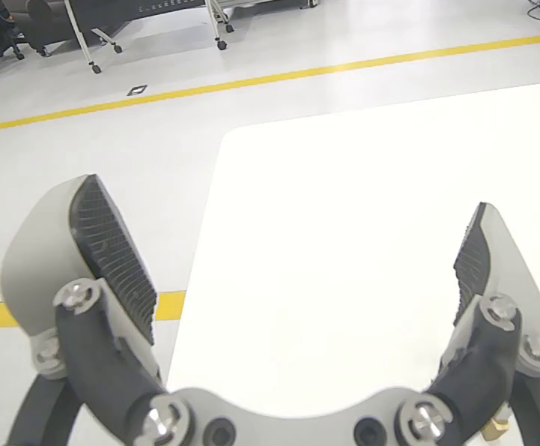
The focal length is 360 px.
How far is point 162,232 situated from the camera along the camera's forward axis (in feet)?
4.751

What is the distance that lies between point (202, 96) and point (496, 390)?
2.221m

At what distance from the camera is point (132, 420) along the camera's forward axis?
0.225ft

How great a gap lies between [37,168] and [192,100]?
2.973 ft

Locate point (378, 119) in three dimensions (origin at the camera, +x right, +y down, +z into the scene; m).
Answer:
(0.141, -0.134, 0.446)

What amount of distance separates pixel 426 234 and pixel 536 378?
10.33 inches

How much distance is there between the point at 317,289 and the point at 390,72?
1.880 metres

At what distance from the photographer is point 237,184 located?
0.428 metres

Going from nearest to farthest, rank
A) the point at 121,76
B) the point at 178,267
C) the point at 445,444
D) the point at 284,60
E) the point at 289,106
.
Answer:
1. the point at 445,444
2. the point at 178,267
3. the point at 289,106
4. the point at 284,60
5. the point at 121,76

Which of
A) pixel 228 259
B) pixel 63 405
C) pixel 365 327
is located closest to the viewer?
pixel 63 405

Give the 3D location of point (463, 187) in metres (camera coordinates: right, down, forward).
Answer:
(0.197, -0.035, 0.346)

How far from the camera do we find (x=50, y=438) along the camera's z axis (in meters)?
0.077

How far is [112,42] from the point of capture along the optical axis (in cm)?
293.3

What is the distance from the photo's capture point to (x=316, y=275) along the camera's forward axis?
32.7cm

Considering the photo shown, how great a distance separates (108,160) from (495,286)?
2028 mm

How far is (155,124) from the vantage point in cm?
199.7

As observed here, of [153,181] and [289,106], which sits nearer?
[153,181]

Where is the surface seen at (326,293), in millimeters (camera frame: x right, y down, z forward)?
(49, 61, 315)

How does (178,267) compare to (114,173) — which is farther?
(114,173)

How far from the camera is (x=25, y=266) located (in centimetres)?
9.2

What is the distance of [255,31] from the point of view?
2.633 m

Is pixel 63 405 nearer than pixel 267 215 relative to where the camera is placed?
Yes

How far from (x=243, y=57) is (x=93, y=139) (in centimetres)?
108.8
